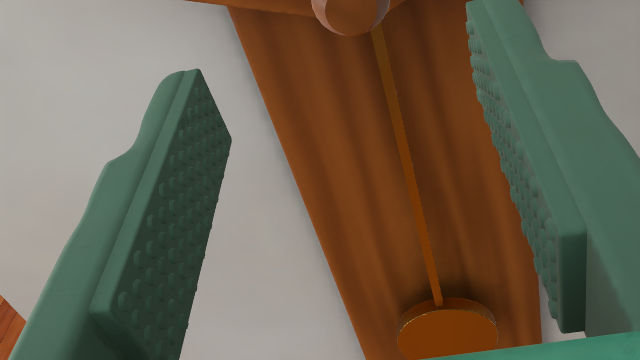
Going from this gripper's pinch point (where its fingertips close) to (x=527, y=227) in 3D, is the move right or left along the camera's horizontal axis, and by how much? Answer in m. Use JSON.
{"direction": "right", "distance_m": 0.030}

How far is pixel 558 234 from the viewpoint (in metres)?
0.07

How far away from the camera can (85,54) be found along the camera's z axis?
1.188 feet

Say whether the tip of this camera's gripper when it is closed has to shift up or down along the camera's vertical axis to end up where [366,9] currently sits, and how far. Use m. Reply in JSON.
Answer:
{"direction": "up", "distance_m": 0.023}

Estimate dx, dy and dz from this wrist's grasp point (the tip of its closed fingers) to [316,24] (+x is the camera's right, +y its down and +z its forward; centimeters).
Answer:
(-0.6, -5.8, 18.5)

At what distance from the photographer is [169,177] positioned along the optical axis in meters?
0.11

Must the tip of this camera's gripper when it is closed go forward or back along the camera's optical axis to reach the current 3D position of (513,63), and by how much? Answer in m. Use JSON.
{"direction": "back", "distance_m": 0.043}

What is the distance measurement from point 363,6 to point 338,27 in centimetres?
1.0

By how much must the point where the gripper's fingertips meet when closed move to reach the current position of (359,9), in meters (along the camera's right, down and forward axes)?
(0.008, -0.023, 0.035)

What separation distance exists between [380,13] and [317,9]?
0.78 inches

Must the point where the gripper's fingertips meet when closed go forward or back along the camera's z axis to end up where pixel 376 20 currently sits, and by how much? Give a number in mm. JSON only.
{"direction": "forward", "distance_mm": 40}

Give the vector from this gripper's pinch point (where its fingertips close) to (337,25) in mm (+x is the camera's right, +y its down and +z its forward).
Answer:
(1, -19, 39)

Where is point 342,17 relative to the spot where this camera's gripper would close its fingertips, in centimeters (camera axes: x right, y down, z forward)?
(0.2, -2.1, 3.7)

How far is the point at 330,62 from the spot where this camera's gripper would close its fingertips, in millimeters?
205

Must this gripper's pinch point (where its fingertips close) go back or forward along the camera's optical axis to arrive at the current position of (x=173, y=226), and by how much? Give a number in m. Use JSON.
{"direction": "back", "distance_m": 0.037}

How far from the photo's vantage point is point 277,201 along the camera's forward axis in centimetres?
43.7

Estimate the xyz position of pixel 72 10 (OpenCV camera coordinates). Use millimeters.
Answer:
(-146, -100, 343)

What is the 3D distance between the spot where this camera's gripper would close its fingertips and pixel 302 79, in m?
0.21

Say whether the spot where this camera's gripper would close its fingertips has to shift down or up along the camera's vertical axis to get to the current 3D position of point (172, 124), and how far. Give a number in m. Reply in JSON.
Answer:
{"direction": "down", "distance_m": 0.018}
